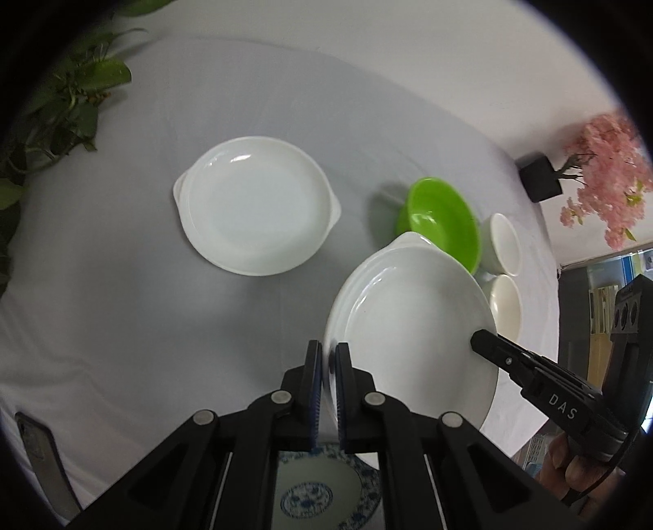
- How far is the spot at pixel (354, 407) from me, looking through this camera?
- Looks like 75 millimetres.
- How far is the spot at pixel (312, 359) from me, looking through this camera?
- Looks like 103 millimetres.
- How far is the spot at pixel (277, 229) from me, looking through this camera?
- Looks like 230 millimetres.
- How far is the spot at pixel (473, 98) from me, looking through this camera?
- Looks like 361 millimetres.
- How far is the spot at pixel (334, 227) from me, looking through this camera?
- Looks like 253 millimetres.
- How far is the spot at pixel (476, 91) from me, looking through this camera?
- Looks like 339 millimetres.
